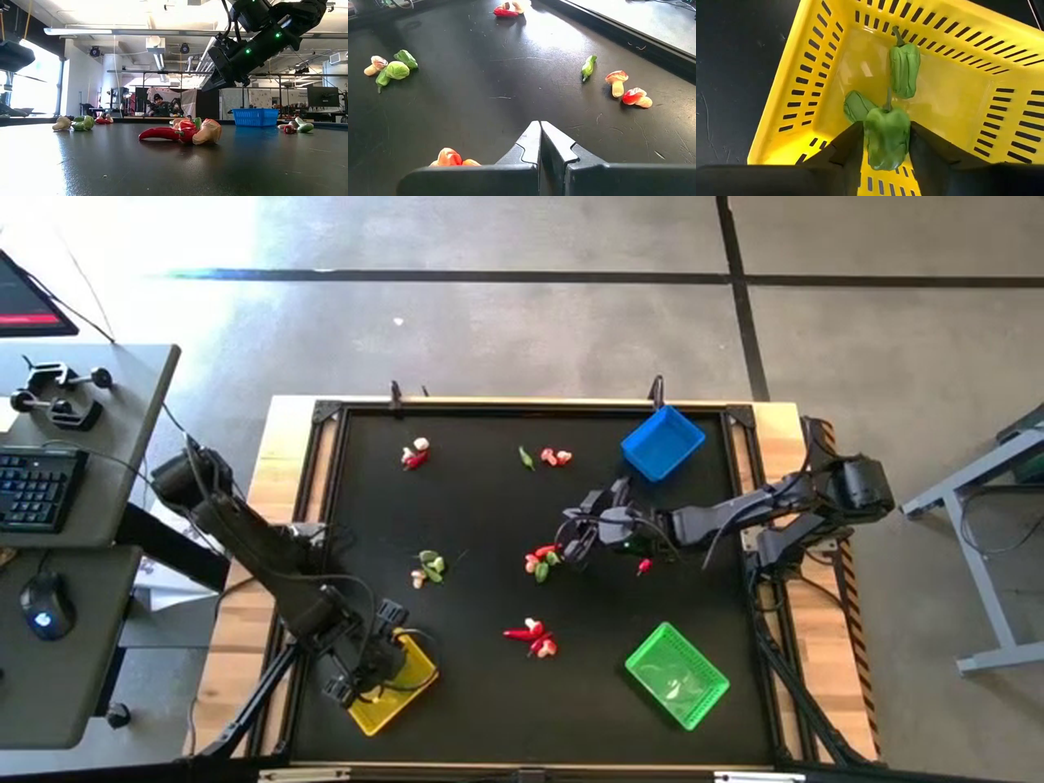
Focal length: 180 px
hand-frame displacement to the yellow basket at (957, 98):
57 mm to the right, 9 mm up, 34 mm forward
